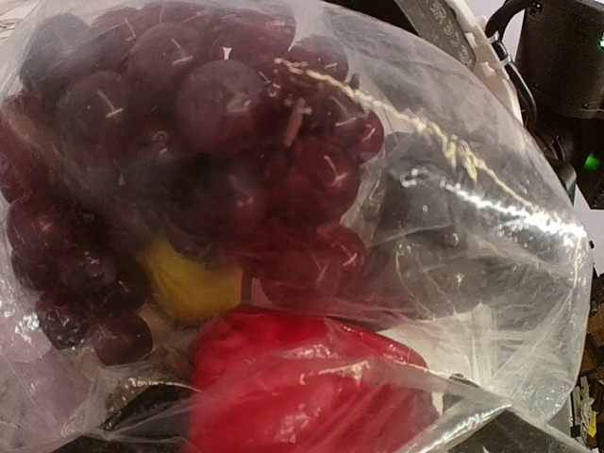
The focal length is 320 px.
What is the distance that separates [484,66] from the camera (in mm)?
87

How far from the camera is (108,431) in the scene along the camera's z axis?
0.188 ft

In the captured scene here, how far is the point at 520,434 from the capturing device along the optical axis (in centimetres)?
5.3

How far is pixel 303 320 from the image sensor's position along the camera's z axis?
82 millimetres

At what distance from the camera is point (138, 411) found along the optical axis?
69 mm

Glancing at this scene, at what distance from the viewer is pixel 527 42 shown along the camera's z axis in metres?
0.115

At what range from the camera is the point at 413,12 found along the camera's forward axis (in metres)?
0.071

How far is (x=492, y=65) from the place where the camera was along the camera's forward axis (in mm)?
86
